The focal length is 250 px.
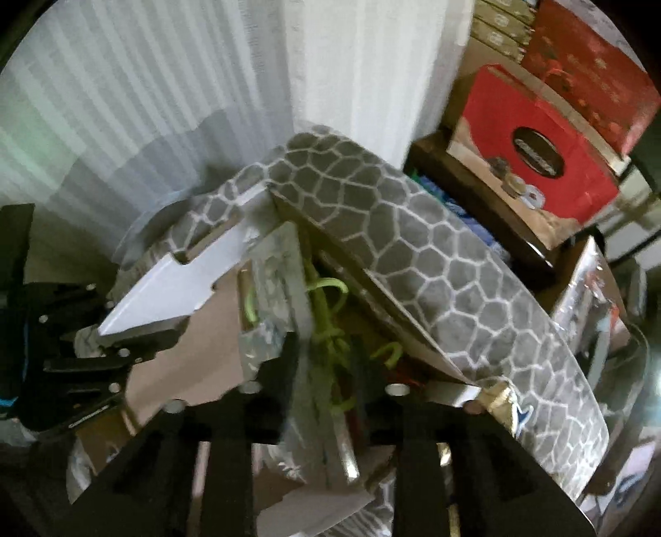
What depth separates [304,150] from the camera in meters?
0.241

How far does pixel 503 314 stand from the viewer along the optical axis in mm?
176

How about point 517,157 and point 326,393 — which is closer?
point 326,393

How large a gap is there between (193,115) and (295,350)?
369 millimetres

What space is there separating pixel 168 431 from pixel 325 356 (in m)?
0.084

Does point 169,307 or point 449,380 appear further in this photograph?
point 169,307

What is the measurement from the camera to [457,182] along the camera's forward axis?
467mm

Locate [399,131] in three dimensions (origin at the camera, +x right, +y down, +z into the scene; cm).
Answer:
(12.9, -24.8, 38.2)

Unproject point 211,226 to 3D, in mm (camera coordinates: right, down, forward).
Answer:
(-104, -42, 212)

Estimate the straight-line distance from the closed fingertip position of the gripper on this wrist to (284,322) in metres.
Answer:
0.026

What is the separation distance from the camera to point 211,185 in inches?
16.97

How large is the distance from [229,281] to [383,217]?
13.8 centimetres

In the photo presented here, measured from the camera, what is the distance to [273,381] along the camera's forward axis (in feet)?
0.272

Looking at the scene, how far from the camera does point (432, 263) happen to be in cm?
19.4

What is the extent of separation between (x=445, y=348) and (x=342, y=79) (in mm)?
314

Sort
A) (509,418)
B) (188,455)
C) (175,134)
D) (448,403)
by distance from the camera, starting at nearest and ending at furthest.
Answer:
(188,455), (448,403), (509,418), (175,134)

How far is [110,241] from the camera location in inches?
13.80

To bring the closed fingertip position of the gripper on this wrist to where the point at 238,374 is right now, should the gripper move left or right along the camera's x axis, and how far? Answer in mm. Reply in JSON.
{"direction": "left", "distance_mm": 64}

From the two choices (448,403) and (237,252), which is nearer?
(448,403)

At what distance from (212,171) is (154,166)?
112mm

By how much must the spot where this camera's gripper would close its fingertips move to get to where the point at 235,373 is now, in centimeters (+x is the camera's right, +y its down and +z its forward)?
(-6.7, 3.6, 3.7)

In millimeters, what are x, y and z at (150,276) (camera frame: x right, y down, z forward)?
(-102, 2, 122)

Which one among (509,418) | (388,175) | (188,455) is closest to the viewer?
(188,455)

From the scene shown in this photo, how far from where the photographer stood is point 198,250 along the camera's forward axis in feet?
0.487

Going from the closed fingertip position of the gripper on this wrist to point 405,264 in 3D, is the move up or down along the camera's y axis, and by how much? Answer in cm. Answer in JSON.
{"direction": "up", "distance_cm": 4.3}

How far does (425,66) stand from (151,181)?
483 millimetres

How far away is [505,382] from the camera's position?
0.141m
